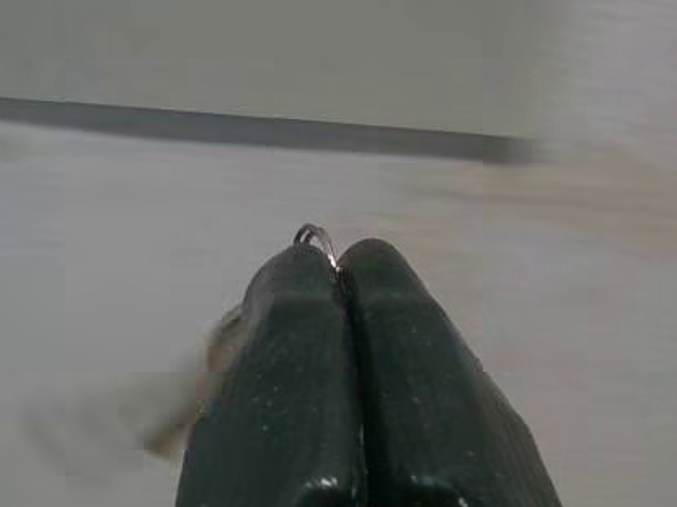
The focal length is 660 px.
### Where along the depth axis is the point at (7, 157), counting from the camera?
Around 0.263 m

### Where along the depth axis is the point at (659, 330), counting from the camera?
Around 0.264 m

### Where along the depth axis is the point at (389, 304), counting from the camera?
Around 0.076 m

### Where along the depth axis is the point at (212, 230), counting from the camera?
Around 0.267 m

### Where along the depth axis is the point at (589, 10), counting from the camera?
Around 0.214 m

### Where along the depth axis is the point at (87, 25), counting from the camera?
Around 0.232 m

